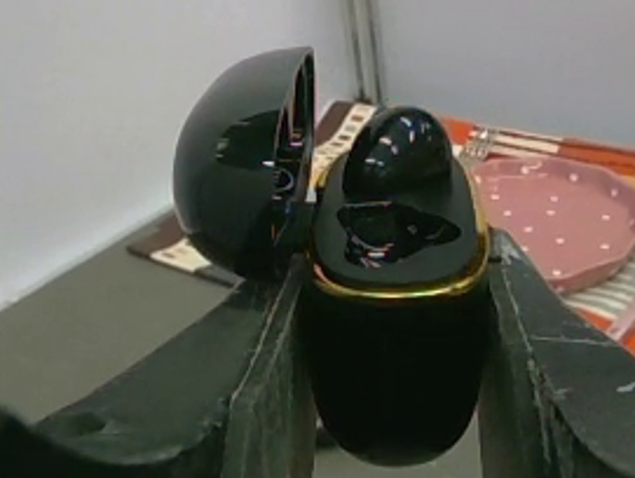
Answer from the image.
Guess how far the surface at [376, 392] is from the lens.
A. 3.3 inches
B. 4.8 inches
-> B
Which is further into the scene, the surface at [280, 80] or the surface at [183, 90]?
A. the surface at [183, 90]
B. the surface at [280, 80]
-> A
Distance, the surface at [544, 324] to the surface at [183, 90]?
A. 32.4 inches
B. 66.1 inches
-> A
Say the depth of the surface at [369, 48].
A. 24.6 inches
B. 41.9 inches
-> B
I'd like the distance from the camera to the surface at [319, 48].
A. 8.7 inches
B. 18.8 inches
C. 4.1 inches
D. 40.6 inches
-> D
